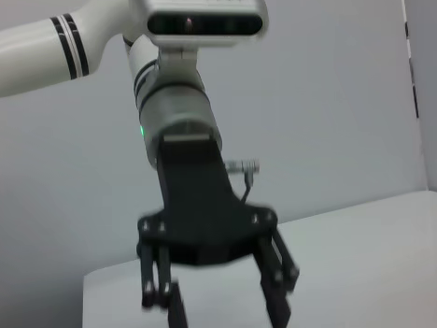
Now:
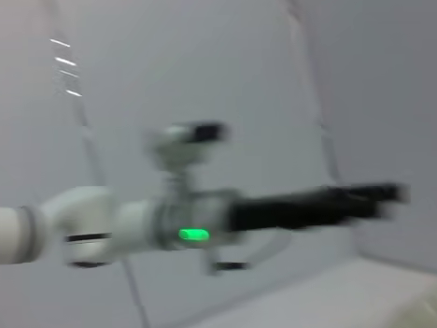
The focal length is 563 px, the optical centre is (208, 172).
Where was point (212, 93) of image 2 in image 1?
out of view
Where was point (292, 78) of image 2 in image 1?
out of view
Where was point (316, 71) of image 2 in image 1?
out of view
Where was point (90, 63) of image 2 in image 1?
out of view
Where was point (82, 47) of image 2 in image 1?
out of view
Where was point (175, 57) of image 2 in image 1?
out of view
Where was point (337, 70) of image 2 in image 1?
out of view
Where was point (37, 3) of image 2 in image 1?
out of view
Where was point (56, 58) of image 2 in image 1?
out of view
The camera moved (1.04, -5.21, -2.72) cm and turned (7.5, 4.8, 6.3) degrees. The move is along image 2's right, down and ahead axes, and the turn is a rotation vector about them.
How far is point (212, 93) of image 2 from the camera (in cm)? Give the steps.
Match in image 1: out of view, so can't triangulate
Estimated depth ≈ 96.7 cm
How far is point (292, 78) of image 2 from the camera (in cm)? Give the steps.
Match in image 1: out of view, so can't triangulate
Estimated depth ≈ 100.3 cm
